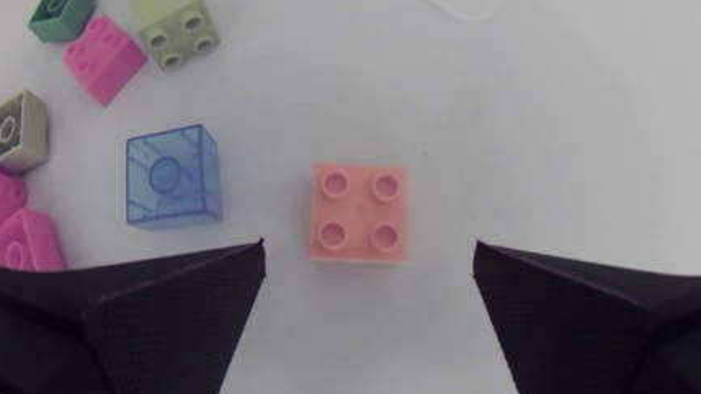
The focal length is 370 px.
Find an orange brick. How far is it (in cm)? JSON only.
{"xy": [358, 213], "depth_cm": 11.7}
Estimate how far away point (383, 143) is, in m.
0.14
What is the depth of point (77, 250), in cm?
11.8
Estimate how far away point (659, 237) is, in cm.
14.1
